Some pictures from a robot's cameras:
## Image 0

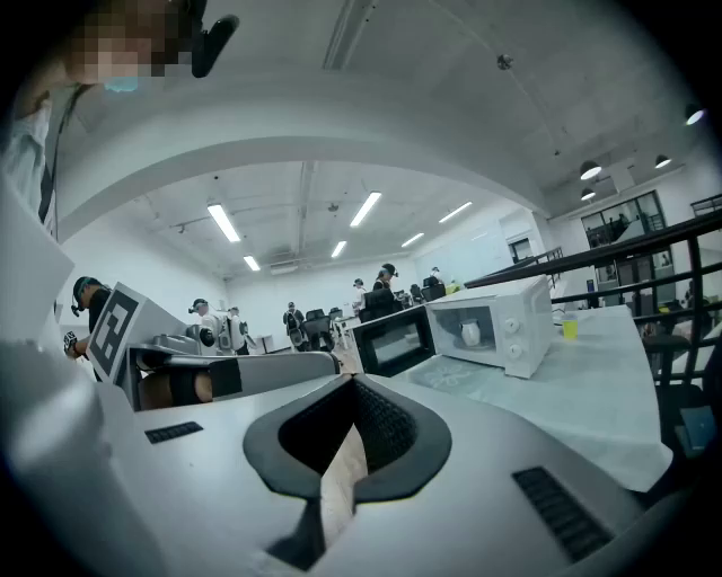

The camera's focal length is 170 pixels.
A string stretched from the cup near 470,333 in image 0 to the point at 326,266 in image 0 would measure 5.42 m.
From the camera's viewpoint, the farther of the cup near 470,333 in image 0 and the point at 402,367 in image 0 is the point at 402,367 in image 0.
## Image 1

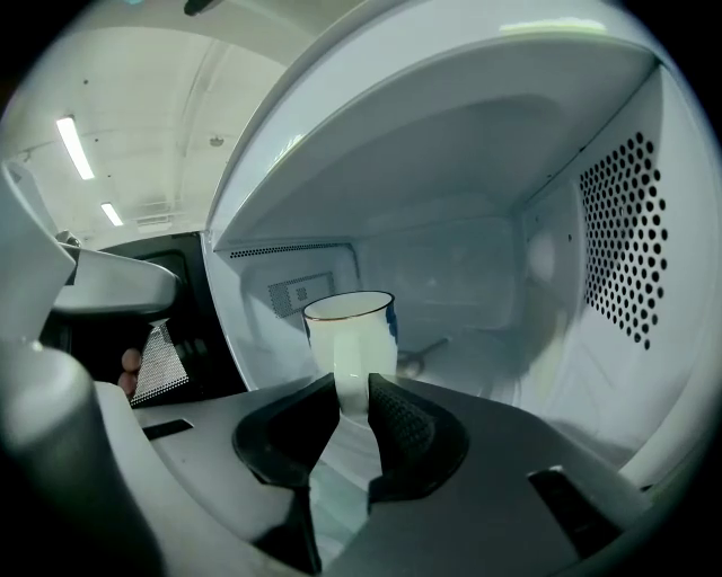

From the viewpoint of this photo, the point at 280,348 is 0.23 m away.
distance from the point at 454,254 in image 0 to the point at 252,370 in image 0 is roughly 6.05 m
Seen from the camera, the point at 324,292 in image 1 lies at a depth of 0.32 m.
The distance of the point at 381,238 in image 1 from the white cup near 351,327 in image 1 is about 0.24 m.
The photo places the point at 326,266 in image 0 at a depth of 5.68 m.
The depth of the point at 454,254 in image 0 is 5.12 m.
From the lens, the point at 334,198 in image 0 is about 3.49 m away.
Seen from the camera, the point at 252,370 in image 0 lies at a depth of 0.08 m.
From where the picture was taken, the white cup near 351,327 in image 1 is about 0.11 m away.
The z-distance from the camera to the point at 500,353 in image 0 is 0.42 m.
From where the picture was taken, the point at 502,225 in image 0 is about 3.93 m away.
